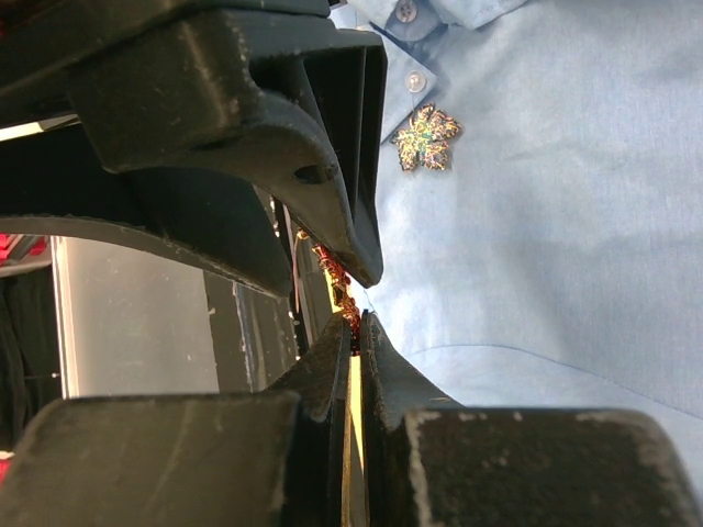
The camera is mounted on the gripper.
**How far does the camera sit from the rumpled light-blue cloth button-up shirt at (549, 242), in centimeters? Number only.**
20.9

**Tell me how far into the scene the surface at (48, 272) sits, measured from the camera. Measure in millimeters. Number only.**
863

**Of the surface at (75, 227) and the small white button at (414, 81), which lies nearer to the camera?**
surface at (75, 227)

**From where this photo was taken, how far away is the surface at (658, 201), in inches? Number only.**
7.1

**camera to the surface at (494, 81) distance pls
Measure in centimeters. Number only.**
22.3

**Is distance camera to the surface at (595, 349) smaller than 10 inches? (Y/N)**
Y.

